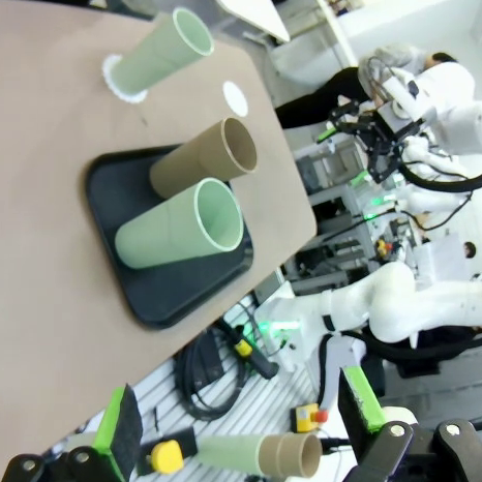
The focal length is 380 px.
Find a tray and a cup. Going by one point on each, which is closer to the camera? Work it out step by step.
Tray: pixel (162, 294), depth ≈ 54.9 cm
Cup: pixel (222, 152), depth ≈ 49.5 cm
Depths: 49.5 < 54.9
Closer: cup
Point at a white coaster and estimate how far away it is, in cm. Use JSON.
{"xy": [132, 98], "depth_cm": 59.7}
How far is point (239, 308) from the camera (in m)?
0.935
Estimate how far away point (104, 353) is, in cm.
44.5
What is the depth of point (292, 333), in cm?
96.3
